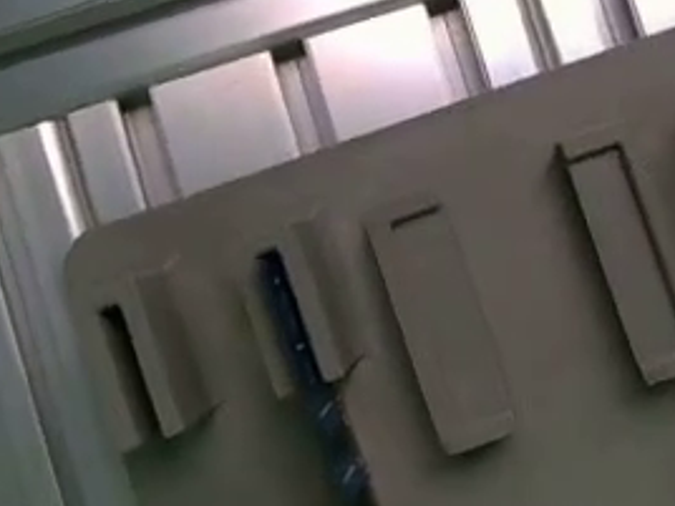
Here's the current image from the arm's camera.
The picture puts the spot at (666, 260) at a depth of 0.217 m.
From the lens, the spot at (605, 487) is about 0.233 m away.
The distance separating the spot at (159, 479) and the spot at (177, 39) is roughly 0.104 m.
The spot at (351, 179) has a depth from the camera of 0.236 m.
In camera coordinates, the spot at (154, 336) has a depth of 0.221 m.
